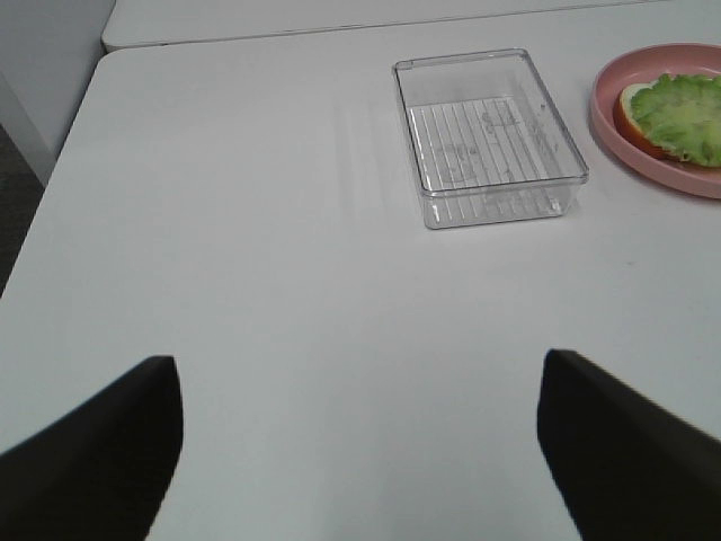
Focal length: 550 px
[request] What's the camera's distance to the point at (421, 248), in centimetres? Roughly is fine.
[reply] 46cm.
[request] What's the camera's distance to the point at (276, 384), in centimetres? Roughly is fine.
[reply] 39cm.
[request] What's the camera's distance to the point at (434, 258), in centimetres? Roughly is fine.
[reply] 45cm.
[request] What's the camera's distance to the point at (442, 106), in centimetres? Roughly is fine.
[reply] 59cm.
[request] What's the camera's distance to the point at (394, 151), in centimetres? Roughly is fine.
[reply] 54cm.
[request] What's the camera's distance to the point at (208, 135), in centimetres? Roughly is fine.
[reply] 57cm.
